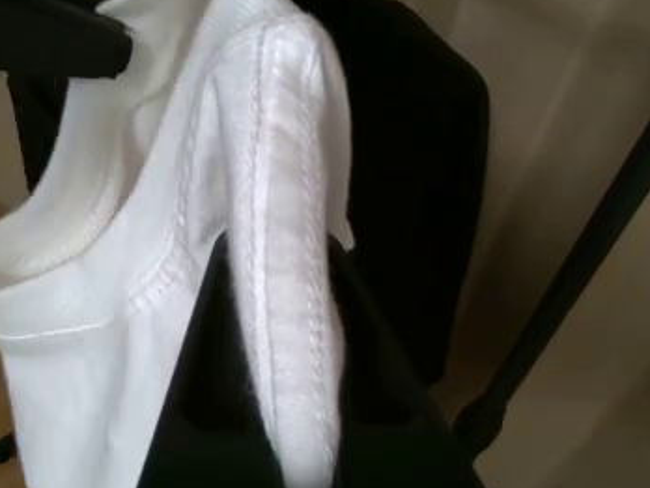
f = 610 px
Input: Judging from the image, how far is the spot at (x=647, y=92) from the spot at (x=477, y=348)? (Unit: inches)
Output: approximately 14.7 inches
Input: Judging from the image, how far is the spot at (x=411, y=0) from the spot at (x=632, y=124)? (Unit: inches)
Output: approximately 9.0 inches
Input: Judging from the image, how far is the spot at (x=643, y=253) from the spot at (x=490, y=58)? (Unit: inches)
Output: approximately 9.1 inches
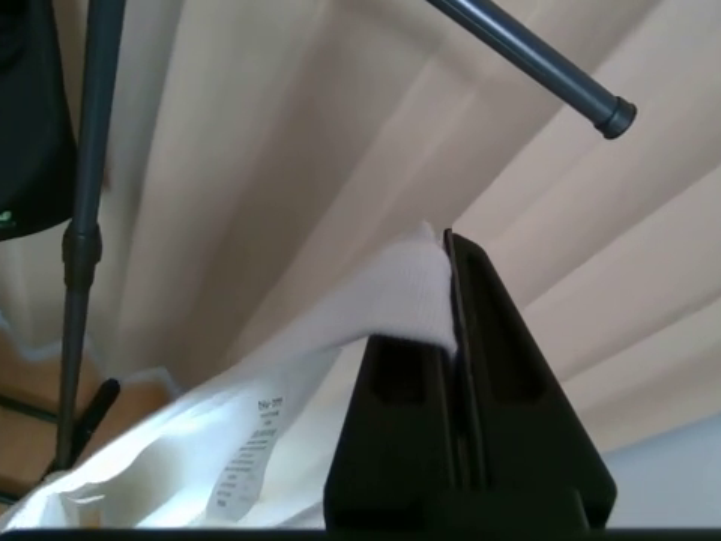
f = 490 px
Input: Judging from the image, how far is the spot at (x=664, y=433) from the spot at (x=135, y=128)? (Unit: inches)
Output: approximately 40.0 inches
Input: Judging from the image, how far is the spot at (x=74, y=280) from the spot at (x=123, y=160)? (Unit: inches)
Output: approximately 10.6 inches
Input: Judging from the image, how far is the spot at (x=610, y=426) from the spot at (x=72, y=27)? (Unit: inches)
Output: approximately 40.0 inches
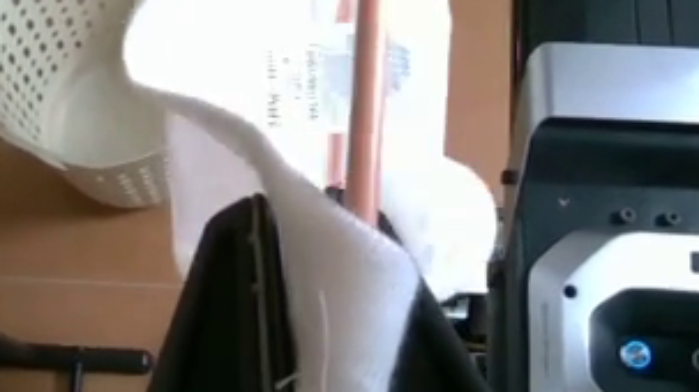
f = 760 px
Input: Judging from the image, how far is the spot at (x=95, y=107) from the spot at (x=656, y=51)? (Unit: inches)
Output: approximately 40.1 inches
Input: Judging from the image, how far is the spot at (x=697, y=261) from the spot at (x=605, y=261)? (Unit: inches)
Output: approximately 1.9 inches
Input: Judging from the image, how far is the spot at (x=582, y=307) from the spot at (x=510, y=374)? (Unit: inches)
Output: approximately 2.2 inches
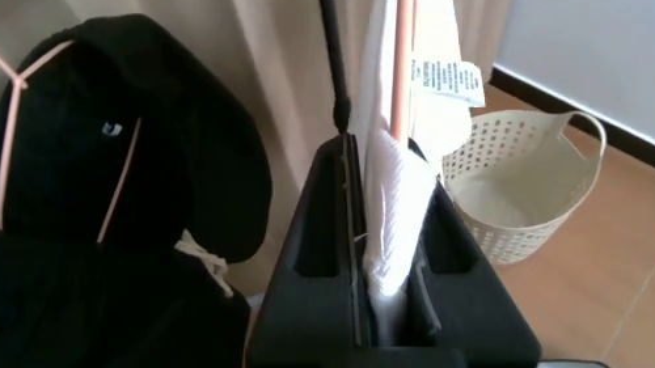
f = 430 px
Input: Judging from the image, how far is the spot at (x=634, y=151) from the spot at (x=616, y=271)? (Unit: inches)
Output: approximately 17.2 inches
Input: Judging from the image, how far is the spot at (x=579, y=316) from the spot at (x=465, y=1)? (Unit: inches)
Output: approximately 36.3 inches
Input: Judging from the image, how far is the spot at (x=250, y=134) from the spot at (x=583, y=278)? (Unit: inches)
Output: approximately 42.7 inches
